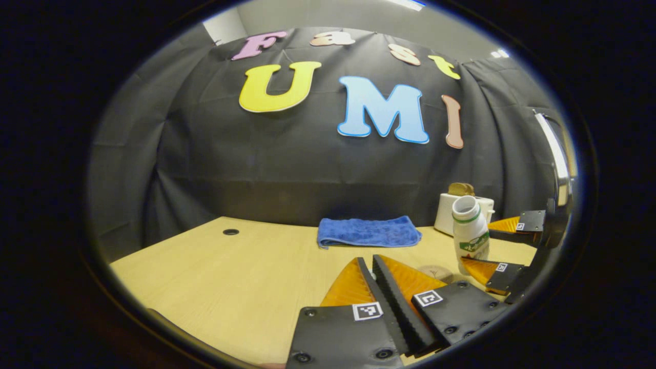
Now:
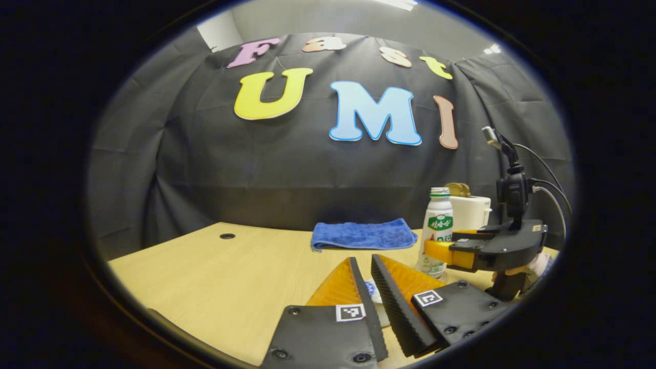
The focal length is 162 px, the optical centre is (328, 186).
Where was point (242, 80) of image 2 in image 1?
[247, 72]
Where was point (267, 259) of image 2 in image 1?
[274, 256]
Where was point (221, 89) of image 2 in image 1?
[226, 81]
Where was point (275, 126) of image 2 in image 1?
[282, 119]
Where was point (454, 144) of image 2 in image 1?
[460, 144]
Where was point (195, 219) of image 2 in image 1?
[196, 214]
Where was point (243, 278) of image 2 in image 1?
[251, 277]
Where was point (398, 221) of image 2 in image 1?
[403, 219]
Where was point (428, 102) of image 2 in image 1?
[436, 101]
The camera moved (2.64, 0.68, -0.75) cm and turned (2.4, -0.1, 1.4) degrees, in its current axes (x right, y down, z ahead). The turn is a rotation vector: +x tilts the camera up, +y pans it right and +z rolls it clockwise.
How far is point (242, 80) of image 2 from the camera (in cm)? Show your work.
Same point in image 1: (247, 72)
Lens distortion: too large to triangulate
Depth by eye ≈ 58.7 cm
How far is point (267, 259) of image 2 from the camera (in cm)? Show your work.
Same point in image 1: (274, 256)
Lens distortion: too large to triangulate
Depth by eye ≈ 36.6 cm
